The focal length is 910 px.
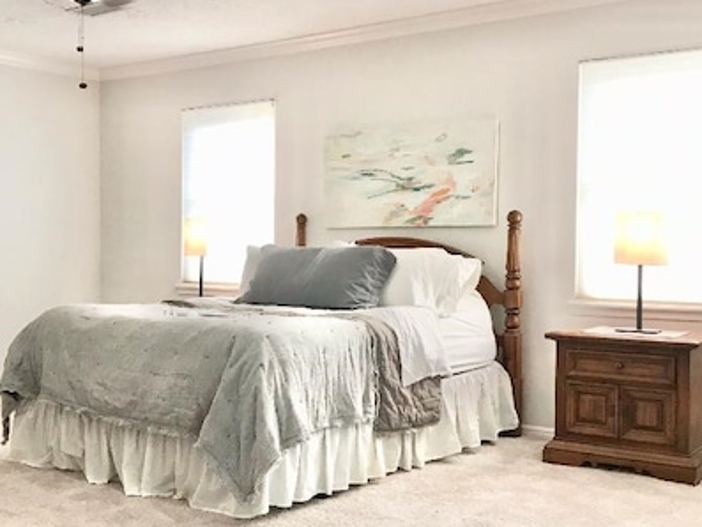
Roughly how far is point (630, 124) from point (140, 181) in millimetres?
3783

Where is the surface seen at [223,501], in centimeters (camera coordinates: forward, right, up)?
(350, -50, -93)

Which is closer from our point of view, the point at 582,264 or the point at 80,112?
the point at 582,264

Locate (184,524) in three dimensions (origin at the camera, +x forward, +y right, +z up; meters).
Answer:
(3.34, -0.62, -0.98)

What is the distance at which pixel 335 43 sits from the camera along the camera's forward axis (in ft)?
19.4

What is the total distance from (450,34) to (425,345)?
209cm

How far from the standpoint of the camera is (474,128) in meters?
5.37

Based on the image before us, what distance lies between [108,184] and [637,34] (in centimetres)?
421

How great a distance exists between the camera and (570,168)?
5056mm

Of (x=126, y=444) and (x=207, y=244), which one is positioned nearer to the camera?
(x=126, y=444)

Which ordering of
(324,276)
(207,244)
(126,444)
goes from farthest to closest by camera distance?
(207,244)
(324,276)
(126,444)

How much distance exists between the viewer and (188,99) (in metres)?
6.74

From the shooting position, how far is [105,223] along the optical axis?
285 inches

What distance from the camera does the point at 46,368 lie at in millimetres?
4132

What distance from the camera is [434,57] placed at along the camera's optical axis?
5554 mm

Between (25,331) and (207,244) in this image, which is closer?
(25,331)

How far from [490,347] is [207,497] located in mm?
2030

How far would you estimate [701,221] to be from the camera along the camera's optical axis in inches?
183

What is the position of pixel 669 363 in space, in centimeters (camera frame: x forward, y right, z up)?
(417, 143, -45)

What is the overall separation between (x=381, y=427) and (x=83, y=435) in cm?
134

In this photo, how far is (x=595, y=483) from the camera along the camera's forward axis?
407cm

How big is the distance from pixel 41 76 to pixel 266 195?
201cm

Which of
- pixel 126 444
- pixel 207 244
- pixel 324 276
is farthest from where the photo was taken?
pixel 207 244
